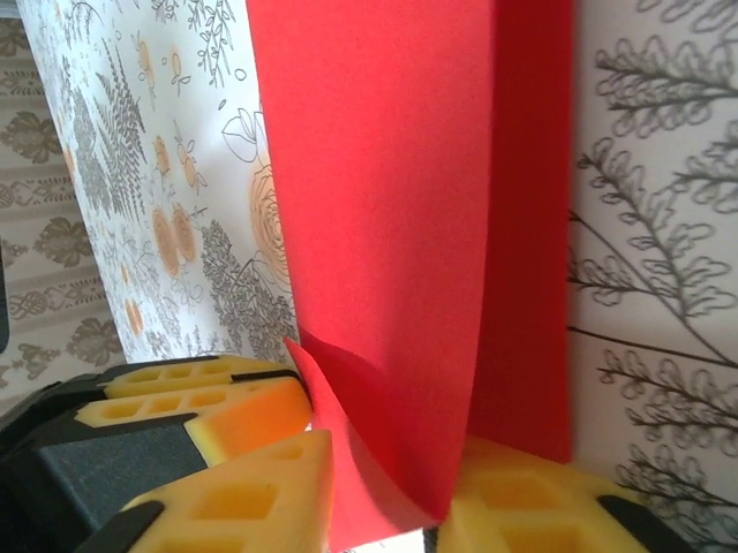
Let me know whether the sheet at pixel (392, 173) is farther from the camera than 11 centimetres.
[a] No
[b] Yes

a

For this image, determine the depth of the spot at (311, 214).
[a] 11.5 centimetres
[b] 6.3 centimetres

a

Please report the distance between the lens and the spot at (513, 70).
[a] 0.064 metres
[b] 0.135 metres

a

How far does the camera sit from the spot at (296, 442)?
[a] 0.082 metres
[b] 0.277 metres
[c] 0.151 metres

a

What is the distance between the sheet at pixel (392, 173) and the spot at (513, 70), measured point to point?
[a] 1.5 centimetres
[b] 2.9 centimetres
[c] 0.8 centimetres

b

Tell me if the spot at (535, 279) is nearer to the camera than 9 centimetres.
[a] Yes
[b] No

a

